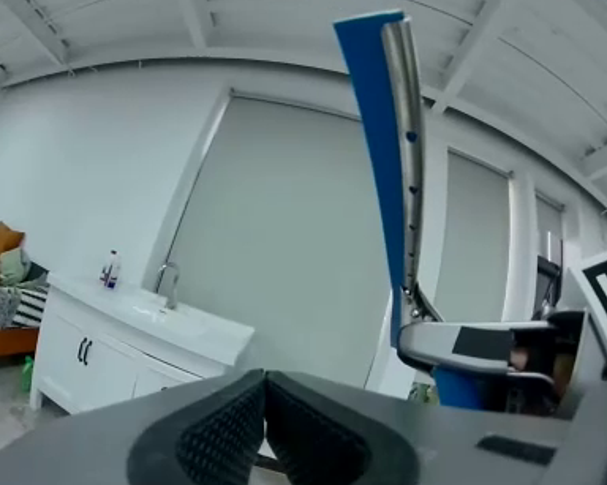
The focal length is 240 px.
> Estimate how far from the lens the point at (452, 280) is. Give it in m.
About 1.64 meters
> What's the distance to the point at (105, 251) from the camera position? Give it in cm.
About 130 centimeters
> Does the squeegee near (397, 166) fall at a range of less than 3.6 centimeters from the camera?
Nope
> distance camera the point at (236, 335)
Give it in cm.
About 113 centimeters
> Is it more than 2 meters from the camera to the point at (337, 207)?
Nope
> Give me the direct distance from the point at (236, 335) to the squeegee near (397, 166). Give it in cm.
About 122 centimeters
